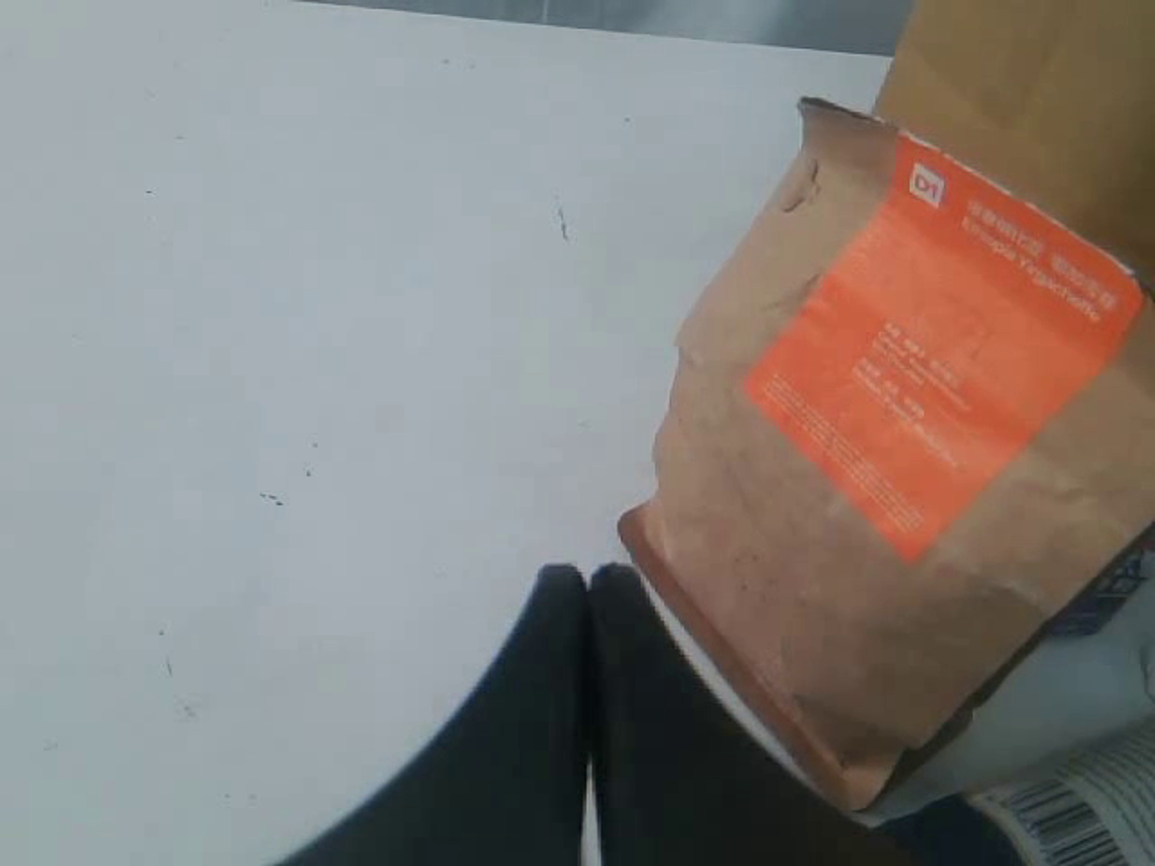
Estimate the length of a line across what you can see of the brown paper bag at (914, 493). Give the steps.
True size: about 12.7 cm
Edges: (681, 353), (1077, 591)
Size in pixels = sqrt((1077 - 681)^2 + (591 - 353)^2) = 462 px
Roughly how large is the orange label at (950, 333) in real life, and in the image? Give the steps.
True size: about 8.5 cm
Edges: (847, 495), (1031, 208)
Size in pixels = sqrt((1031 - 847)^2 + (495 - 208)^2) = 341 px
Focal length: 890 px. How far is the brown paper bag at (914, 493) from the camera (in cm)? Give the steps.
Depth = focal length * true size / size in pixels = 890 * 12.7 / 462 = 24.5 cm
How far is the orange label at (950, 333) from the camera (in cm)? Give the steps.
Depth = focal length * true size / size in pixels = 890 * 8.5 / 341 = 22.2 cm
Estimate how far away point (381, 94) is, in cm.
56.9
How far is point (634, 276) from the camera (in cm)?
47.1
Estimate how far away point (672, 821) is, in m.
0.064
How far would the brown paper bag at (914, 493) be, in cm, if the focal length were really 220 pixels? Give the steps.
Depth = focal length * true size / size in pixels = 220 * 12.7 / 462 = 6.0 cm
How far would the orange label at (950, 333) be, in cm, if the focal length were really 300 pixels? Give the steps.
Depth = focal length * true size / size in pixels = 300 * 8.5 / 341 = 7.5 cm
